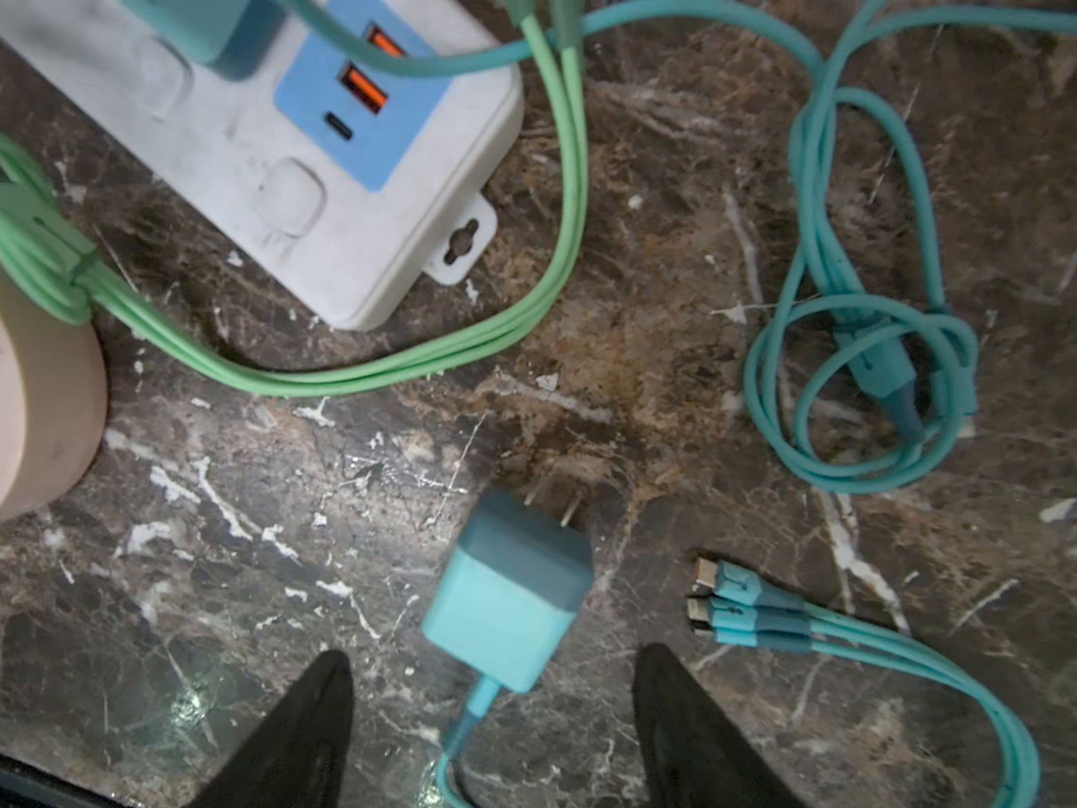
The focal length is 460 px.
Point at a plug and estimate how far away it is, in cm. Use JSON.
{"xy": [507, 593], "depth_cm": 13.5}
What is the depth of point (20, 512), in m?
0.156
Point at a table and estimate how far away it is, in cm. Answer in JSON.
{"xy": [264, 571], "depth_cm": 17.3}
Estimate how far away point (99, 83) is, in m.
0.116
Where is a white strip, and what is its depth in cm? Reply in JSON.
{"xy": [235, 143], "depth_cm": 11.6}
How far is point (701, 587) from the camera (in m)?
0.164
